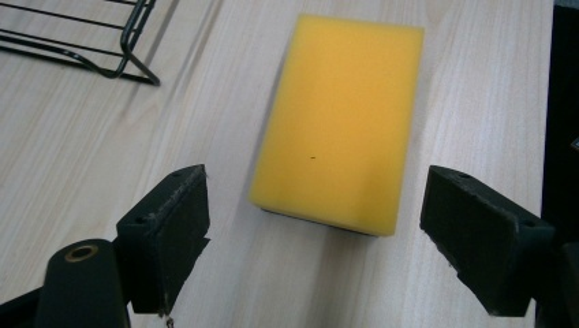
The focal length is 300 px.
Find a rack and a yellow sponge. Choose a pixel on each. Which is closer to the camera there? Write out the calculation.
Rack: at (77, 33), depth ≈ 22.4 cm
Yellow sponge: at (331, 167), depth ≈ 14.0 cm
Compare the depths: 14.0 < 22.4
Closer to the camera: yellow sponge
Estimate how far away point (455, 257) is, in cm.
8.3
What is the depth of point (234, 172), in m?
0.18
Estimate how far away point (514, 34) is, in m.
0.19
